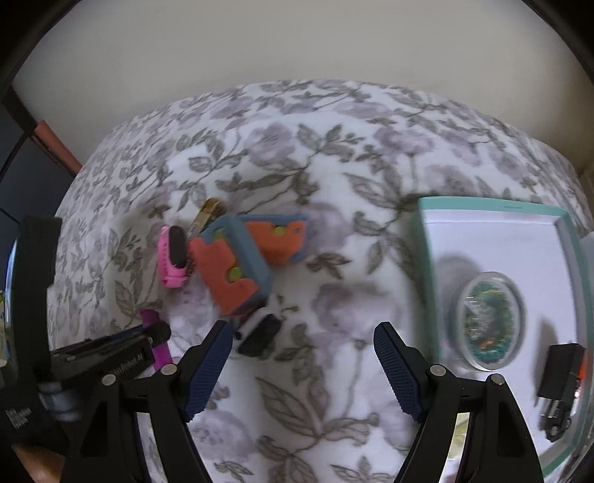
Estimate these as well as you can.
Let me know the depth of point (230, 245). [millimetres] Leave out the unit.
150
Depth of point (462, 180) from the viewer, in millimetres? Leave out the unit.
184
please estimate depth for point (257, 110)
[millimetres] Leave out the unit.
280
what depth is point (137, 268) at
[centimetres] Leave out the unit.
21.4
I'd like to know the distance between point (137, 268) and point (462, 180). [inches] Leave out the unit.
14.5
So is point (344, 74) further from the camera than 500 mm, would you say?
No
